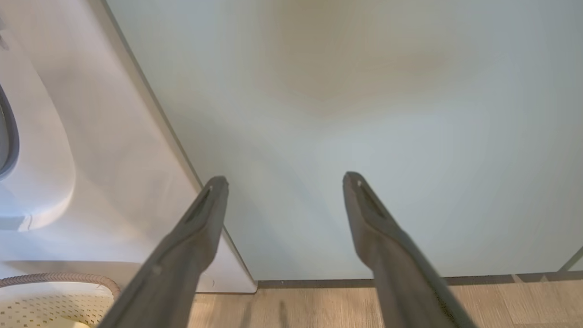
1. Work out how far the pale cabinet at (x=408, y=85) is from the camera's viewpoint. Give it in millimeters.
Around 190 mm
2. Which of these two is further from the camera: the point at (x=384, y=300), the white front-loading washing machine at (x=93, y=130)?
The white front-loading washing machine at (x=93, y=130)
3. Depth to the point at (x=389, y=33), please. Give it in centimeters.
Around 16.6 cm
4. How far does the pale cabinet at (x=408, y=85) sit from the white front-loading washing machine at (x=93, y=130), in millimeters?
Around 247 mm
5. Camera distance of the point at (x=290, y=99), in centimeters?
Around 20.1 cm
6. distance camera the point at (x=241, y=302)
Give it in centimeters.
Around 49.1 cm
